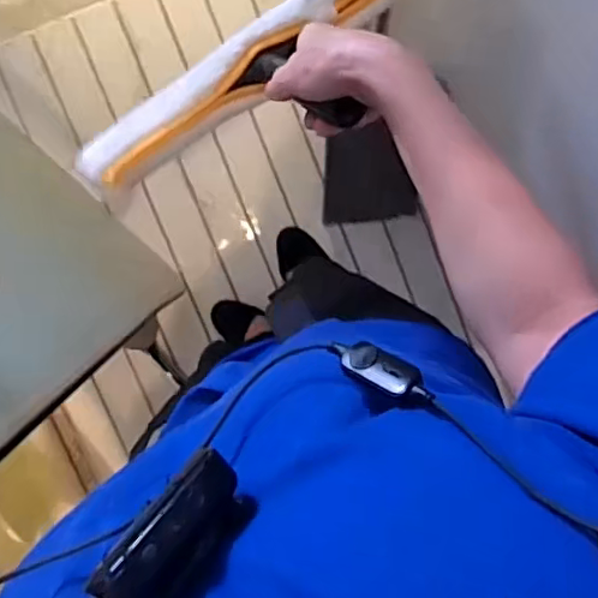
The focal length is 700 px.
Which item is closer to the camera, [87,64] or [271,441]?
[271,441]

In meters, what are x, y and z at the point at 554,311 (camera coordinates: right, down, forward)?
(0.142, 0.007, 0.389)

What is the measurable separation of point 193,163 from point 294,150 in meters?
0.18

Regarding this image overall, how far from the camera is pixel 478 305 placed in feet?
1.40

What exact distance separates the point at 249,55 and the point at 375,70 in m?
0.17

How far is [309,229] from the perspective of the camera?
126.7cm

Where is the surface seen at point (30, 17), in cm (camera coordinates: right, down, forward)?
(-45.6, -48.0, 119.9)

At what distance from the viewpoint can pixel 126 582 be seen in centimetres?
23.1

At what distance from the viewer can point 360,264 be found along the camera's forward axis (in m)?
1.29

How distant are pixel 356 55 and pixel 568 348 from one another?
244 millimetres

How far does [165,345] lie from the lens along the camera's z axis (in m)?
1.27

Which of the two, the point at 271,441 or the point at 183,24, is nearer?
the point at 271,441

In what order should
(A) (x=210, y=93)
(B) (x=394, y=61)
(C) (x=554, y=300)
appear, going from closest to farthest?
1. (C) (x=554, y=300)
2. (B) (x=394, y=61)
3. (A) (x=210, y=93)

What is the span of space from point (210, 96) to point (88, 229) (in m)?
0.65

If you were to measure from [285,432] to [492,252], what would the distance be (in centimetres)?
19.6

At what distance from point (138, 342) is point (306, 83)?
831 mm

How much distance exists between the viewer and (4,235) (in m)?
1.11

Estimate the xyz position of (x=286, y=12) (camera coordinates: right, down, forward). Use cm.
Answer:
(-1.1, -24.5, 60.0)

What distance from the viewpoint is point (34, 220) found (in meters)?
1.14

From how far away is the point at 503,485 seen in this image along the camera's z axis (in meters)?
0.21

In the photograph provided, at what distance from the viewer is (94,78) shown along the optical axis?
4.127 ft

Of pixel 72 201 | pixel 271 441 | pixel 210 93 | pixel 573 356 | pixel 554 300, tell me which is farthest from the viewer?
pixel 72 201

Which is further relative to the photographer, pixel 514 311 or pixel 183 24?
pixel 183 24
